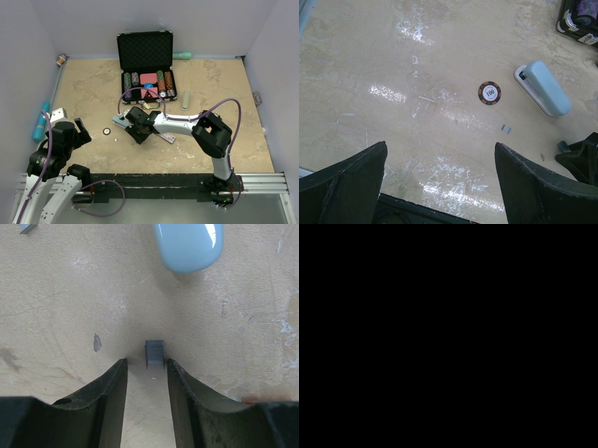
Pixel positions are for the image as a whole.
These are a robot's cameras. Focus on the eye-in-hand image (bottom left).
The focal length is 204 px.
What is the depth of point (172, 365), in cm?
13.6
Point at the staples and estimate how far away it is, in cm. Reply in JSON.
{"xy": [154, 353], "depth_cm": 14.8}
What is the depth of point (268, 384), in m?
0.152
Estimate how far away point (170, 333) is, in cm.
14.1
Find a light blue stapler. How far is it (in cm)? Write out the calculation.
Position in the image: (188, 243)
Opposite edges: (159, 249), (222, 249)
Span in pixels = 222 - 159 = 63 px
Actual span ≈ 2.6 cm
Distance = focal length × actual span / span in pixels = 204 × 2.6 / 63 = 8.4 cm
